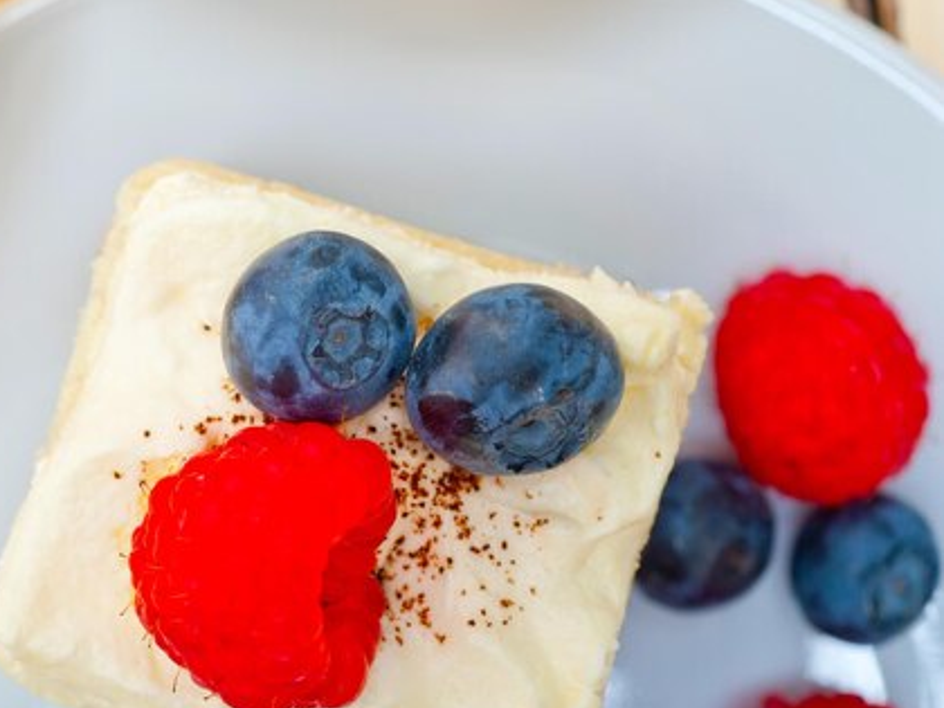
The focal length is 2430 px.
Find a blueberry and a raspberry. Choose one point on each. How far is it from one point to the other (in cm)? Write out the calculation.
Blueberry: pixel (513, 380), depth: about 18.4 cm
Raspberry: pixel (268, 567), depth: about 17.7 cm
Difference in the image plane: about 2.3 cm
Depth difference = 18.4 - 17.7 = 0.7 cm
Total distance = sqrt(difference in the image plane^2 + depth difference^2) = sqrt(2.3^2 + 0.7^2) = 2.4 cm
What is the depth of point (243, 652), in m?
0.179
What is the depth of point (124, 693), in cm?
19.8
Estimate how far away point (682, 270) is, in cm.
21.8
